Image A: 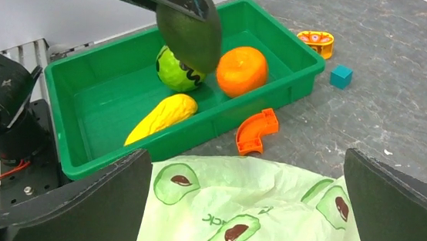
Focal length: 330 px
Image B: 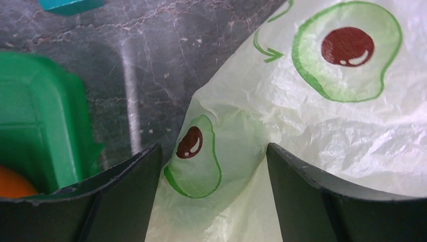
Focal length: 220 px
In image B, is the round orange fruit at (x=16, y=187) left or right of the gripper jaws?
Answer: left
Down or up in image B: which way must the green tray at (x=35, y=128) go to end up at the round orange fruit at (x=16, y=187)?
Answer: down
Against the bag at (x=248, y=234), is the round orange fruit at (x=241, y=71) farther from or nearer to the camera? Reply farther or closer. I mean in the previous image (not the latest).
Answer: farther
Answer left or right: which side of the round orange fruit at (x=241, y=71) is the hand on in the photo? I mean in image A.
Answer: right
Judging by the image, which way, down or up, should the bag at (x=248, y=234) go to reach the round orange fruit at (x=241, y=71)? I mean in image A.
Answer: up
